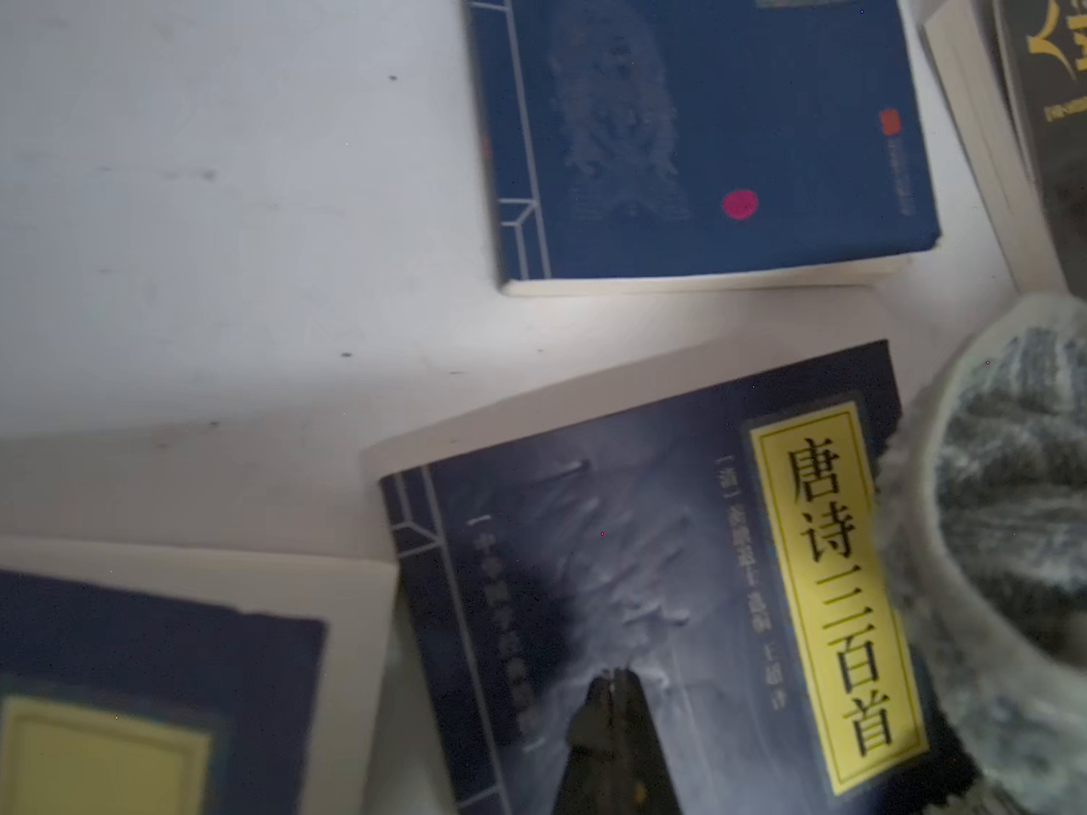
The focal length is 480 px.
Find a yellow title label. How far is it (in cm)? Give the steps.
Pixel: (834, 596)
Edges: (802, 414), (883, 771)
Size in the image = √((883 - 802)² + (771 - 414)²) = 366 px
Physical size ≈ 8.8 cm
Depth = focal length · physical size / size in the image = 480 · 8.8 / 366 = 11.5 cm
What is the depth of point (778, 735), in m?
0.117
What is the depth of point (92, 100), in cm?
9.7
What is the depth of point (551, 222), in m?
0.120
